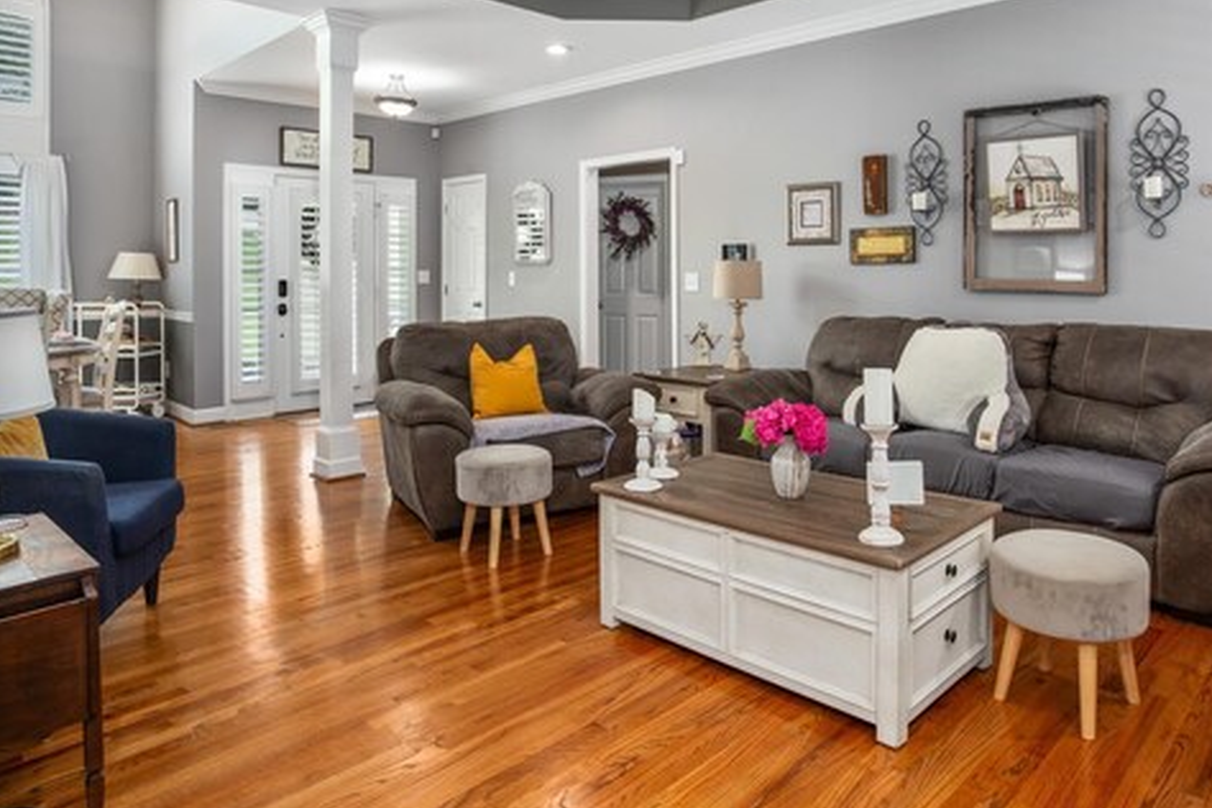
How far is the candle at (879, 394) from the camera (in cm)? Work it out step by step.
Edges: (879, 368), (879, 426)
Real size ≈ 16.3 cm
Size in pixels = 426 - 368 = 58 px
Focal length ≈ 840 px
Distance from the camera = focal length × real size / size in pixels = 840 × 16.3 / 58 = 236.1 cm
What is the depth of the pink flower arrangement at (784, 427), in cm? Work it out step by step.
Edges: (742, 422), (827, 430)
Real size ≈ 28.0 cm
Size in pixels = √((827 - 742)² + (430 - 422)²) = 85 px
Distance from the camera = focal length × real size / size in pixels = 840 × 28.0 / 85 = 276.7 cm
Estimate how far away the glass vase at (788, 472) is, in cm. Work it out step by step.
Edges: (790, 437), (790, 500)
Real size ≈ 20.7 cm
Size in pixels = 500 - 437 = 63 px
Distance from the camera = focal length × real size / size in pixels = 840 × 20.7 / 63 = 276.0 cm
